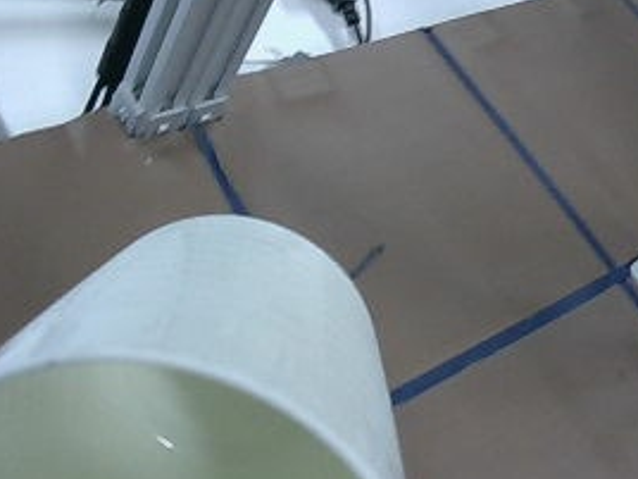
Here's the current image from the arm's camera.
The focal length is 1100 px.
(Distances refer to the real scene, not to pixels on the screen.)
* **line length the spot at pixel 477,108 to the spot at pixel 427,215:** 12.7cm
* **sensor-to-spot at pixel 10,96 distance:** 75.6cm
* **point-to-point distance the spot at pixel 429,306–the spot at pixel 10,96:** 32.0cm
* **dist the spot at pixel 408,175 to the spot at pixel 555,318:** 13.8cm
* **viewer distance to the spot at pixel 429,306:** 69.8cm
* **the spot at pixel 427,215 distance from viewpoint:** 74.2cm
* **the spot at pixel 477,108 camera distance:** 82.5cm
